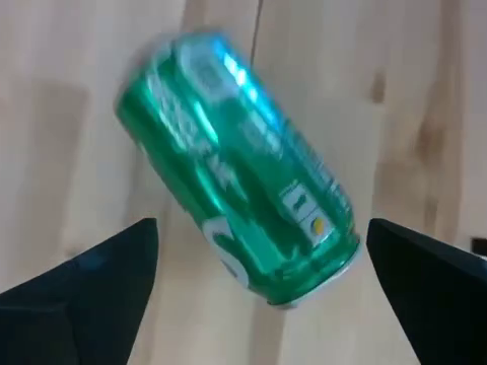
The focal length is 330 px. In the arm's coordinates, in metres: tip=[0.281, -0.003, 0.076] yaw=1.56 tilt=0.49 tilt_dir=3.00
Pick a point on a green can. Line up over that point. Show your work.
Green can: pixel (244, 172)
Going straight down, the gripper lands at: (264, 234)
Error right in the image ≈ -0.009 m
Error up in the image ≈ 0.025 m
Image right, in the arm's axes = (cos(yaw), sin(yaw)) = (cos(1.56), sin(1.56)) = (0.011, 1.000)
Image up, in the arm's axes = (-sin(yaw), cos(yaw)) = (-1.000, 0.011)
Move = error right × image right + error up × image up = -0.009 × (0.011, 1.000) + 0.025 × (-1.000, 0.011) = (-0.025, -0.009) m
Target = tip + move = (0.281, -0.003) + (-0.025, -0.009) = (0.256, -0.012) m
Distance to move = √((-0.025)² + (-0.009)²) = 0.027 m
Lined up before the move (within 0.02 m)? 0.027 ≥ 0.02, so no
